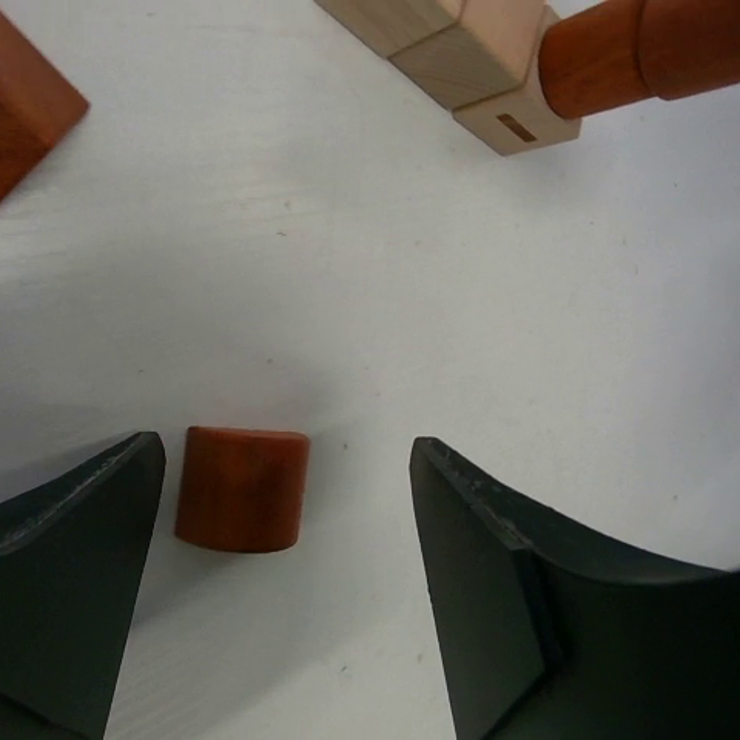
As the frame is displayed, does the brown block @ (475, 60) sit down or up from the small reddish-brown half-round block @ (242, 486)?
up
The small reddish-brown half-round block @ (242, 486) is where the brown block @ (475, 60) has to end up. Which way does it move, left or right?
left
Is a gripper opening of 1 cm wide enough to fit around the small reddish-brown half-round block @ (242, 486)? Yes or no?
no
